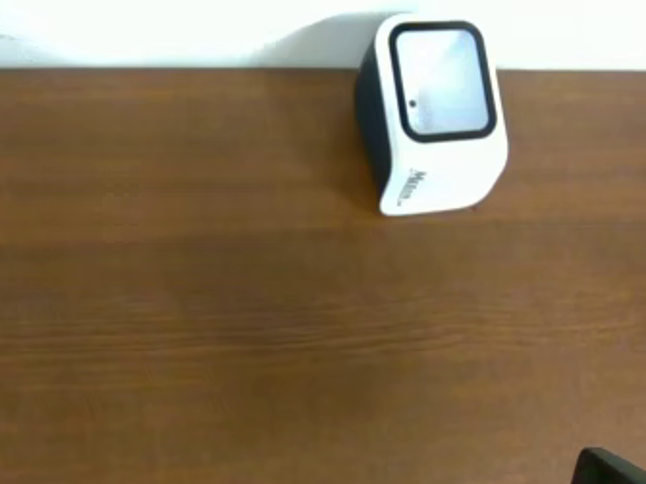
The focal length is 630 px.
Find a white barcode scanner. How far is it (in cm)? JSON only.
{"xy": [429, 112], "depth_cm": 44.1}
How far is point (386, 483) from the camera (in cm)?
40.0
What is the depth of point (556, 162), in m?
0.54
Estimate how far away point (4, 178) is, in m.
0.45
